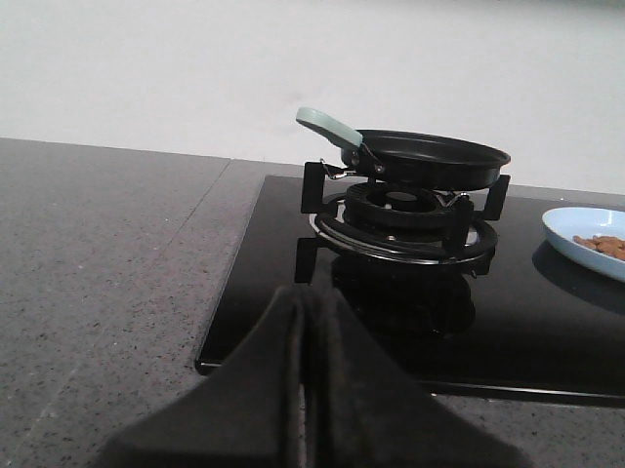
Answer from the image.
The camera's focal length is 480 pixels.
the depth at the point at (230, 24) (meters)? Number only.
0.68
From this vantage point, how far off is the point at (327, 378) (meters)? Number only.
0.08
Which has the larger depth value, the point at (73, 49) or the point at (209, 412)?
point at (73, 49)
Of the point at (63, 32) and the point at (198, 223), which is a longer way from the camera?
point at (63, 32)
